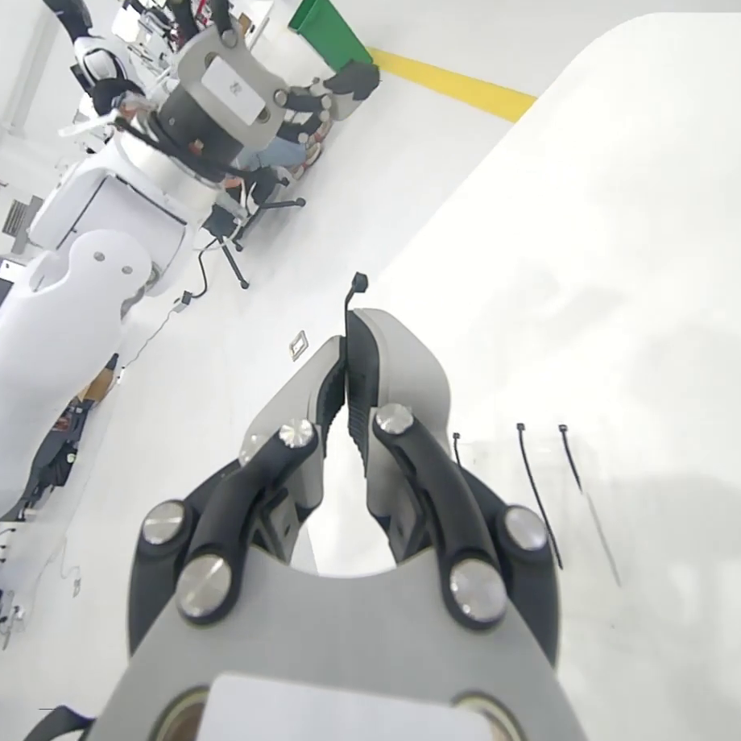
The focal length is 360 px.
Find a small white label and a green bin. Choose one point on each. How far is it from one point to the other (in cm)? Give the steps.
Small white label: pixel (265, 730), depth ≈ 4.3 cm
Green bin: pixel (318, 22), depth ≈ 200.0 cm
Difference in the image plane ≈ 178.3 cm
Depth difference = 200.0 − 4.3 = 195.7 cm
Total distance = √(difference in the image plane² + depth difference²) = √(178.3² + 195.7²) = 264.7 cm
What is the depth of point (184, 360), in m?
2.79
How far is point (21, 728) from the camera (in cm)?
247.5
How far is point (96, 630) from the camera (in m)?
2.26
